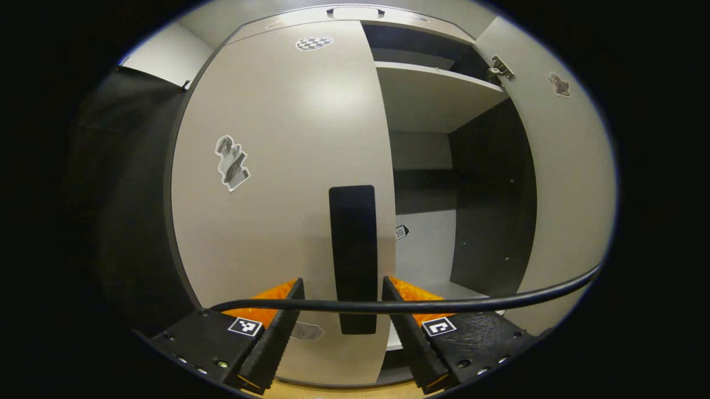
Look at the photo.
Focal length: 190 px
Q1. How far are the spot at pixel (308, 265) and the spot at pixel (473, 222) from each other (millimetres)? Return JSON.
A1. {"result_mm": 391}

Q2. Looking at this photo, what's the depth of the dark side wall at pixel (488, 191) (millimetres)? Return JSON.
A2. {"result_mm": 319}

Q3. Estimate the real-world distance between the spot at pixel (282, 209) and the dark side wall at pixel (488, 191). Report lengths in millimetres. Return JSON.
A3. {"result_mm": 384}

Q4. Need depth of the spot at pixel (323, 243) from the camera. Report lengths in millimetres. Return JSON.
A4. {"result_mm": 154}

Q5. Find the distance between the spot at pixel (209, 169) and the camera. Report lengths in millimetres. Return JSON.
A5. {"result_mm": 149}

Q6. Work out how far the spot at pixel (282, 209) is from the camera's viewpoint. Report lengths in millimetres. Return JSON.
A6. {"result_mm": 153}

